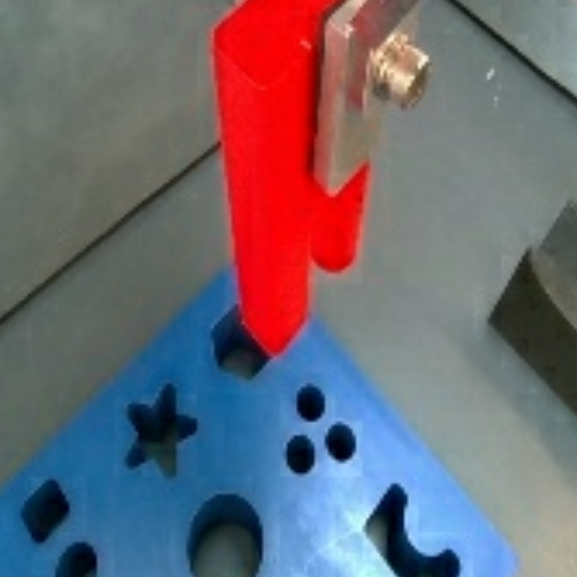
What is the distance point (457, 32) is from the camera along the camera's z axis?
0.59m

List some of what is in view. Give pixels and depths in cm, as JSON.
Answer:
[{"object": "blue board", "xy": [236, 495], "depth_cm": 32.5}]

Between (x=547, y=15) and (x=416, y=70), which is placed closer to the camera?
(x=416, y=70)

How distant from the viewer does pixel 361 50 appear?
0.11 metres

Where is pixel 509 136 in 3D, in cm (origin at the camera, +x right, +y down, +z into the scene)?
(21.7, -11.3, 53.0)

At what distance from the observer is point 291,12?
0.12 m

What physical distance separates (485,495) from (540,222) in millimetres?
204

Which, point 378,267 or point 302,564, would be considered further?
point 378,267

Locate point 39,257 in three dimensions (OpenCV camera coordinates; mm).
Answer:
(-196, -19, 417)

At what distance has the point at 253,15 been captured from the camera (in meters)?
0.12

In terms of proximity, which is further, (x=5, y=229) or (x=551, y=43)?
(x=551, y=43)

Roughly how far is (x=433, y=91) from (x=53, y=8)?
362 mm

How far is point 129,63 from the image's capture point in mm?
433

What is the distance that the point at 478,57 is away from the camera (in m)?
0.58

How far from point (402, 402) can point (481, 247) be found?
5.44 inches

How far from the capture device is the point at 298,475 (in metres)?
0.33

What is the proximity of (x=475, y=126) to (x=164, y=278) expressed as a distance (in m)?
0.32

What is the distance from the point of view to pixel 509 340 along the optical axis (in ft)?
1.42
